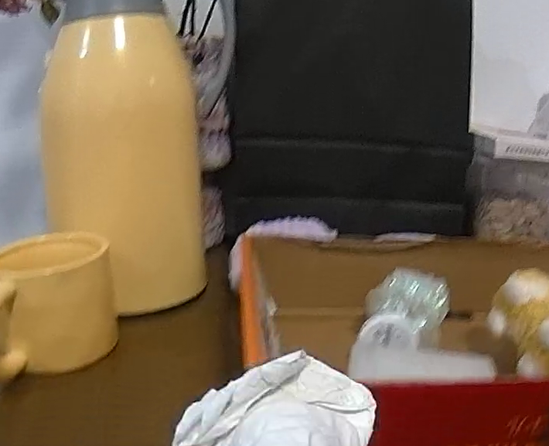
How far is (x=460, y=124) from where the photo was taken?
1.983 ft

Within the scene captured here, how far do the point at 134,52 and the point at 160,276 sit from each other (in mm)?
187

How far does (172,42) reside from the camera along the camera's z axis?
1.549ft

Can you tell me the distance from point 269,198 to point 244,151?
0.191 ft

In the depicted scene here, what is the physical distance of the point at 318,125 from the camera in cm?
61.3

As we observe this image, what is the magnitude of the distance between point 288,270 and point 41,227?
1.407 feet

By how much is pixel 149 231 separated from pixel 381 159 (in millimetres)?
277

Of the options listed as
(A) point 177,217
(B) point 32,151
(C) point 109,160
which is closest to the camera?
(C) point 109,160

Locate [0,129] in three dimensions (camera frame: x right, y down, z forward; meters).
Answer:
(-0.359, -0.141, 0.703)

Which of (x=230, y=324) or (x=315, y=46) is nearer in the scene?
(x=230, y=324)

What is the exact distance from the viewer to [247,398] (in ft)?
0.518

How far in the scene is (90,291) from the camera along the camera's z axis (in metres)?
0.381

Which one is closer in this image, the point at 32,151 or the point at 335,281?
the point at 335,281

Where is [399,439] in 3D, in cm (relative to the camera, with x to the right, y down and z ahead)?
(5.6, 9.3, 23.6)

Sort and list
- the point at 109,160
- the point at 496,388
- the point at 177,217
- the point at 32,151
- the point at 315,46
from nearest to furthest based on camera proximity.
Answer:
the point at 496,388
the point at 109,160
the point at 177,217
the point at 315,46
the point at 32,151

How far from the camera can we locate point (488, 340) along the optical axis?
428 mm

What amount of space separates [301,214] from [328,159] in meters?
0.067

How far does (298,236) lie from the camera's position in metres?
0.448

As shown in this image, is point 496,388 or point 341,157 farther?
point 341,157

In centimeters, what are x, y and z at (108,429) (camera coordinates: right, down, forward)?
(-9.8, 11.8, 31.1)

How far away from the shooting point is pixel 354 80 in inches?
23.73

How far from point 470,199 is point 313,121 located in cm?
20.2

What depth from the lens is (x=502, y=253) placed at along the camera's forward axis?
1.500 feet
